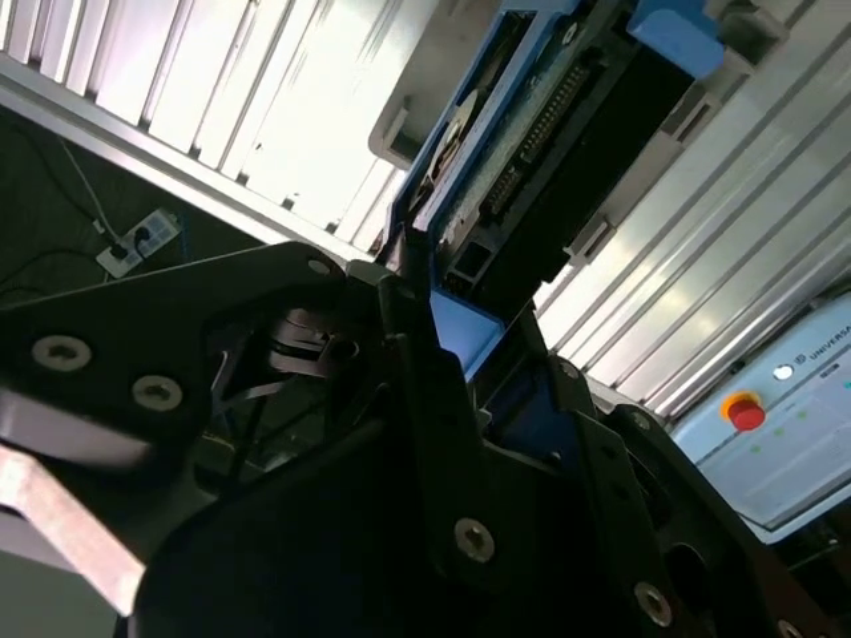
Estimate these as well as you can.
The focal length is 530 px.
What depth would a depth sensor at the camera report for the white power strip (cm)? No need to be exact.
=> 129 centimetres
